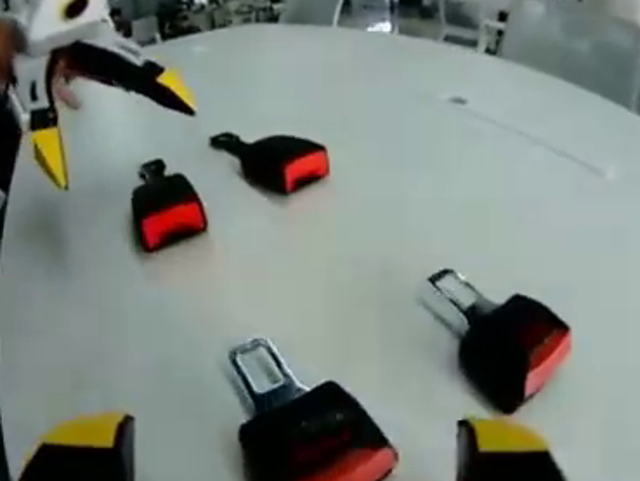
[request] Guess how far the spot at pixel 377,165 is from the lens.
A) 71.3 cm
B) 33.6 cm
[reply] B) 33.6 cm
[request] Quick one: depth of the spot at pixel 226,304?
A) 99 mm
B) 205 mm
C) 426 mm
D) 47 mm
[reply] B) 205 mm
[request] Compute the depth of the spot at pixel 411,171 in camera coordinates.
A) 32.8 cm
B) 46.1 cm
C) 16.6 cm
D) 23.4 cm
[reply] A) 32.8 cm
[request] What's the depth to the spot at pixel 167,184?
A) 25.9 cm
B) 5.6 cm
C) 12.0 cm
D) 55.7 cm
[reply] A) 25.9 cm
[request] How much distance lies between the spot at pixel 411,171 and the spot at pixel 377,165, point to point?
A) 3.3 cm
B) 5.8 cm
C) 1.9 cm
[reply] A) 3.3 cm
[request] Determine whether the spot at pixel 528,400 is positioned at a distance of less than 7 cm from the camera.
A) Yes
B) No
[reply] B) No
